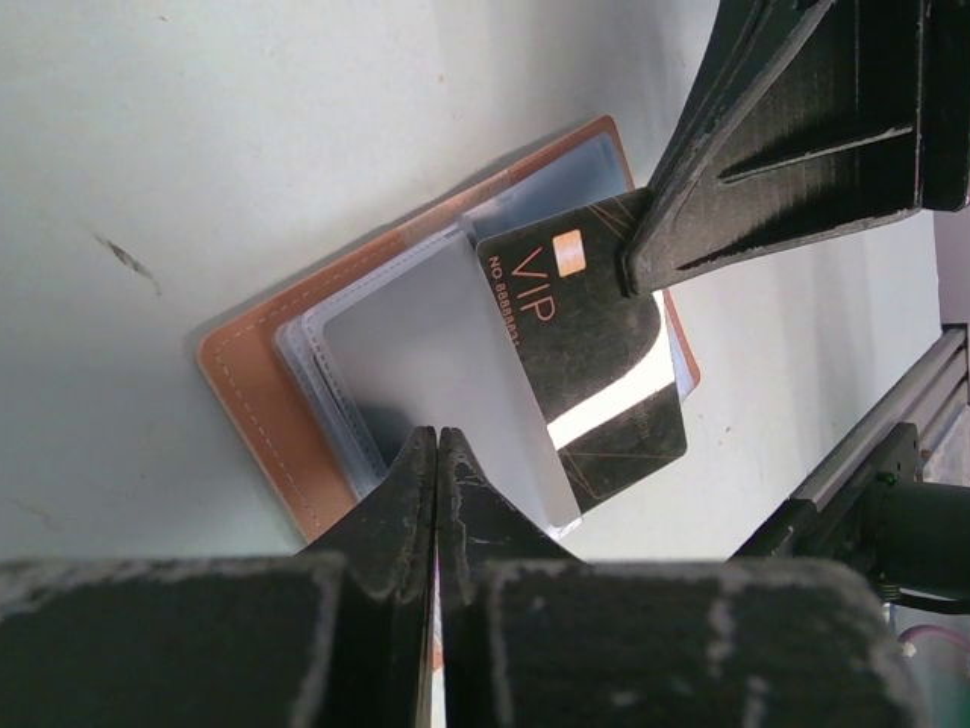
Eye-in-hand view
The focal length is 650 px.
If I draw an arrow from the gripper to the short dark scratch seen at (126, 258), does it point left or right? -> left
Going left to right through the image, is the black VIP card seen at (594, 352) the first of the black VIP card seen at (594, 352) and the short dark scratch seen at (126, 258) you would count? -> no
With a depth crop keeping only points closer than some threshold, which of the black VIP card seen at (594, 352) or the short dark scratch seen at (126, 258) could be kept while the other is removed? -> the short dark scratch
